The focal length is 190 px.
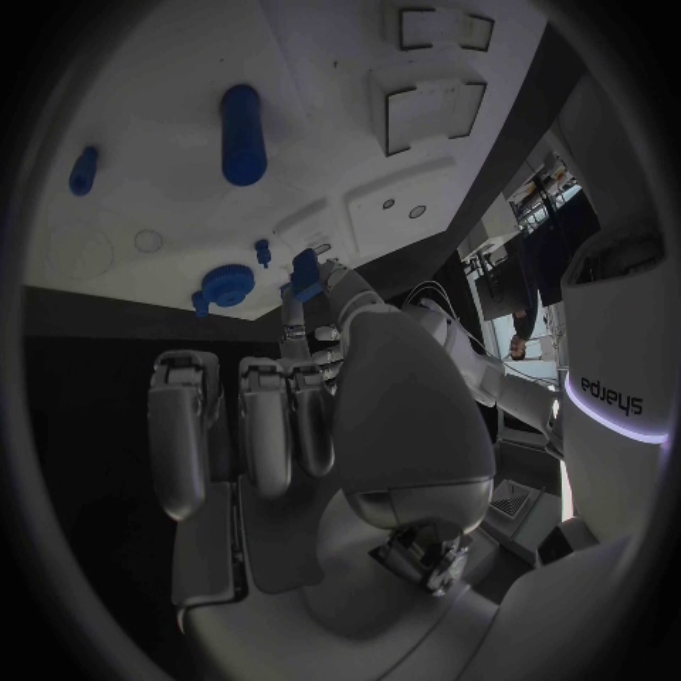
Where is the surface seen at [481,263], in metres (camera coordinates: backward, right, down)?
(-1.138, 1.097, -0.457)

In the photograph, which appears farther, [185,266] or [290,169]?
[185,266]

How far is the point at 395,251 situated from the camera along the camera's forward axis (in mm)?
307

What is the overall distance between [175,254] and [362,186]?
0.556 ft

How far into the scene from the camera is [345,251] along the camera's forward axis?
238 mm

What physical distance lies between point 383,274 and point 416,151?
285 mm

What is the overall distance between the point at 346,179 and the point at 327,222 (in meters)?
0.044

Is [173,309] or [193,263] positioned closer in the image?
[193,263]

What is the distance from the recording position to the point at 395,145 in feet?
0.304

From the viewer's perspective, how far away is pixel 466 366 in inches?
15.67

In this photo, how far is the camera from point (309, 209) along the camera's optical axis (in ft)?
0.494

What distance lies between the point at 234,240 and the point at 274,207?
0.148ft

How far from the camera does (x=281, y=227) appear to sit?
0.516 feet

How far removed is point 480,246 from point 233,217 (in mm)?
1563

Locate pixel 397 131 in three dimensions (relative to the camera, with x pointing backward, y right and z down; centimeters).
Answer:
(-8.3, 3.7, -9.9)

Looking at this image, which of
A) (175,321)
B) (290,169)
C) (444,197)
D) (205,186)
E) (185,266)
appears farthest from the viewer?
(175,321)

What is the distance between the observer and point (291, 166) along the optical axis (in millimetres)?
106

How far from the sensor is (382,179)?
143 millimetres

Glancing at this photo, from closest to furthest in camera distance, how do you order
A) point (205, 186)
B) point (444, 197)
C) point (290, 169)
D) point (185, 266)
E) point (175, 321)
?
1. point (205, 186)
2. point (290, 169)
3. point (185, 266)
4. point (444, 197)
5. point (175, 321)

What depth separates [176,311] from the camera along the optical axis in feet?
0.671

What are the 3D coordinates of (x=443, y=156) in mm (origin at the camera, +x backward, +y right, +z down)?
(-124, 97, -131)

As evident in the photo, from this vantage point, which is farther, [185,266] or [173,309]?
[173,309]

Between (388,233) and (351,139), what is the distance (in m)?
0.141
